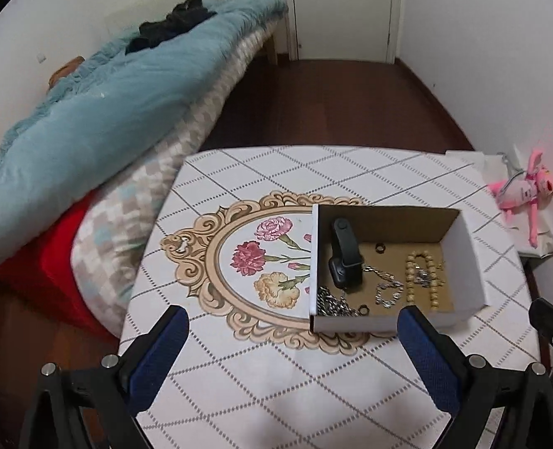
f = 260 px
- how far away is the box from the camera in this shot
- 21.8 centimeters
